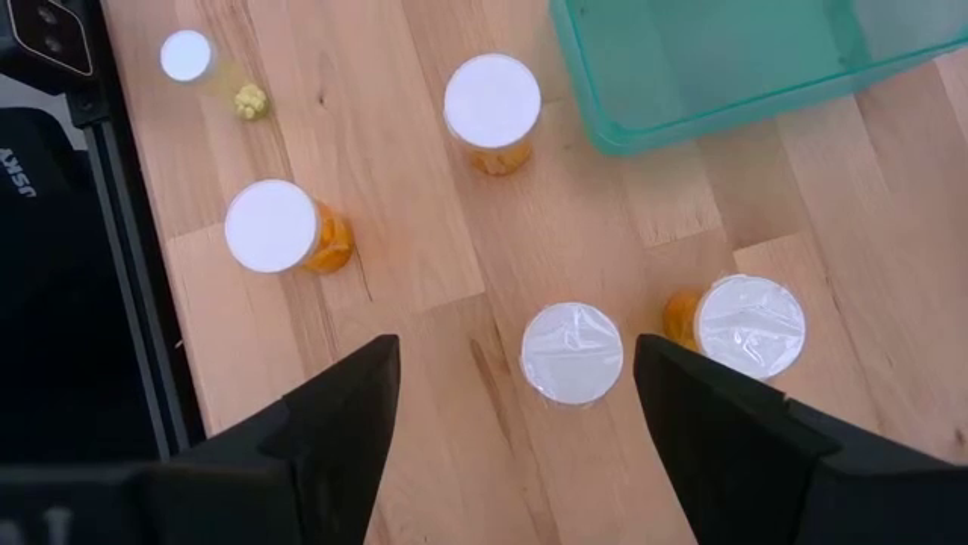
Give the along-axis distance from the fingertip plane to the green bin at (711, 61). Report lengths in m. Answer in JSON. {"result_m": 0.212}
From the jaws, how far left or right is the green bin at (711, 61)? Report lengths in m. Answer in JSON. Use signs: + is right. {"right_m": 0.122}
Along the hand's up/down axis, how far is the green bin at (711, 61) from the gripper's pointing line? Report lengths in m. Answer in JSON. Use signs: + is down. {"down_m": -0.073}
